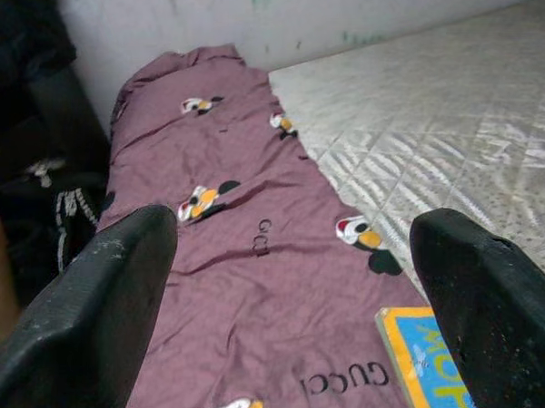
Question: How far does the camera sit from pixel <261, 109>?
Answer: Approx. 100.7 cm.

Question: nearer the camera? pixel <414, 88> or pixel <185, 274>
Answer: Pixel <185, 274>.

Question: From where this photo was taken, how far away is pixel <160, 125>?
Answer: Approx. 103.2 cm.

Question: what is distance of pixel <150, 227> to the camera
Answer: Approx. 8.5 cm.

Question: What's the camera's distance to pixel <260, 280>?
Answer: Approx. 54.6 cm.

